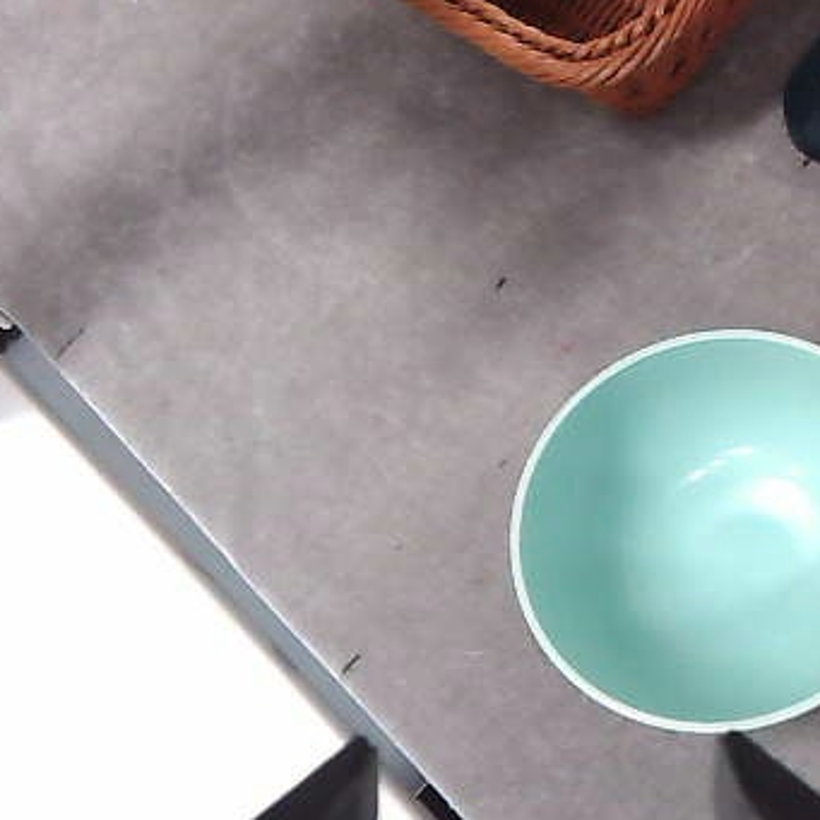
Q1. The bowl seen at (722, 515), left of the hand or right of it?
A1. Relative to the end effector, the bowl seen at (722, 515) falls on the right.

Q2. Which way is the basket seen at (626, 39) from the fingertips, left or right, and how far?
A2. In the left-right direction, the basket seen at (626, 39) is displaced from the claw by 2.8 centimeters to the right.

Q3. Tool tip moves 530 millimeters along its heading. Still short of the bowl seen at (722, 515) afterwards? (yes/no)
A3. no

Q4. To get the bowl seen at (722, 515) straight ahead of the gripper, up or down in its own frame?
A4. In the end effector's frame, the vertical direction toward the bowl seen at (722, 515) is down.

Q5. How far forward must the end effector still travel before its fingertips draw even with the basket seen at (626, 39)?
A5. Looking down the gripper's axis, the fingertips are behind the basket seen at (626, 39) by 29.5 centimeters.

